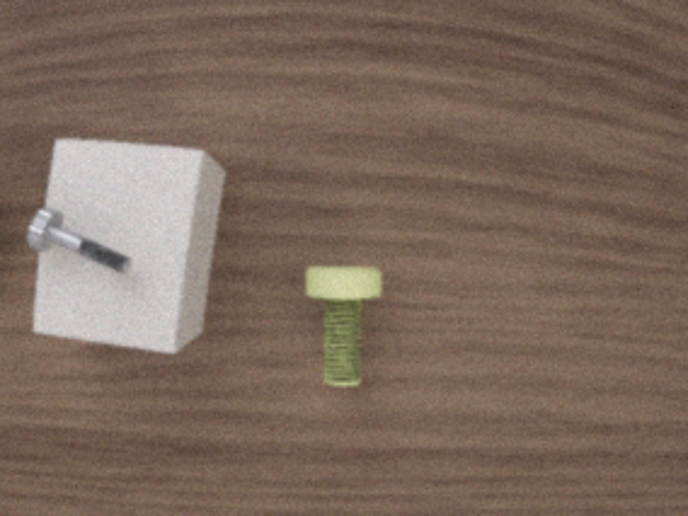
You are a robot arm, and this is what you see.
the surface at <262, 66> depth from viewpoint - 0.301 m
the bolt located at <342, 316> to the box located at <141, 226> dist - 0.106 m
depth of the bolt located at <342, 316> - 0.278 m
the box located at <141, 226> z-depth - 0.232 m
3D distance between the surface at <136, 301> and the surface at <139, 209> - 0.040 m
the surface at <32, 115> range from camera - 0.292 m
camera range to the surface at <139, 209> - 0.232 m
